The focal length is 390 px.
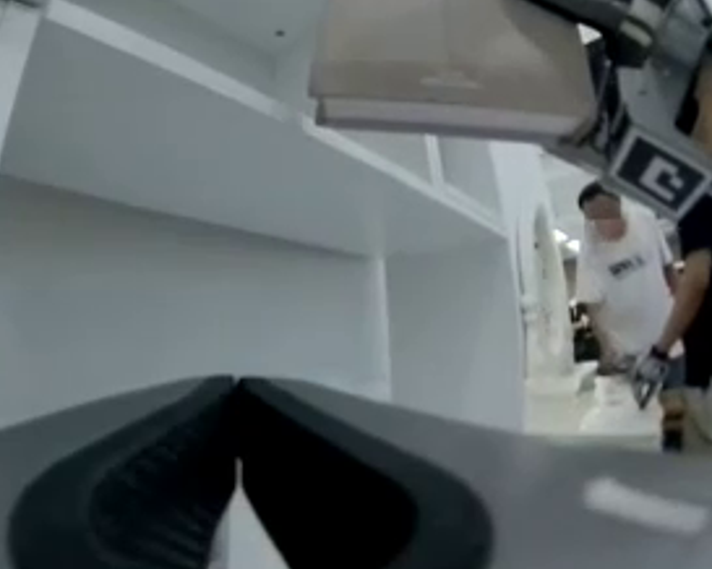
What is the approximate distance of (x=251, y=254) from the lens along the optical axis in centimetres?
55.9

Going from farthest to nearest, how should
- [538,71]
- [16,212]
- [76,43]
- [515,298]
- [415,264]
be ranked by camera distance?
[415,264], [515,298], [16,212], [538,71], [76,43]

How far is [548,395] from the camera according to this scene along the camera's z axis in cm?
152.6

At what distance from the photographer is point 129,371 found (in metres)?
0.403

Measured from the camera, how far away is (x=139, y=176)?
0.310m

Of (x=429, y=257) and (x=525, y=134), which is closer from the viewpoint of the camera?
(x=525, y=134)

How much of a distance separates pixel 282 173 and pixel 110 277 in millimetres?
234

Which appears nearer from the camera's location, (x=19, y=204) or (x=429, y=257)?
(x=19, y=204)

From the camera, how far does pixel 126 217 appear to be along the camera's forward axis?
395 mm

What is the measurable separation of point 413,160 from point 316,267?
287mm

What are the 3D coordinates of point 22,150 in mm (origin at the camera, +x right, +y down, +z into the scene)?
(-262, -98, 225)

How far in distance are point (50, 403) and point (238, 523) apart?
28.7 centimetres

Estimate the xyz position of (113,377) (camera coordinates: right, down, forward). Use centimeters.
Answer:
(-25.7, 11.6, 38.7)

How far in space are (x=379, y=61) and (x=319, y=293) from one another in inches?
19.20

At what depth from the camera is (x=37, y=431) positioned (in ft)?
0.211

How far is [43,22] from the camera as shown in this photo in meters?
0.108

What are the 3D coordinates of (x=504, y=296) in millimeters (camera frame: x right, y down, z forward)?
(251, 25, 698)

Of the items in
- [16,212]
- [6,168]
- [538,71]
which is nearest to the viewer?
[538,71]

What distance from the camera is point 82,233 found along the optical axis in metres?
0.352

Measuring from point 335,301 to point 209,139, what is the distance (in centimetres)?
48.0

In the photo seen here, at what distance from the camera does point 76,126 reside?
0.674ft

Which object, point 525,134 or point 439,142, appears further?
point 439,142

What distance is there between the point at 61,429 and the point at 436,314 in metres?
0.723
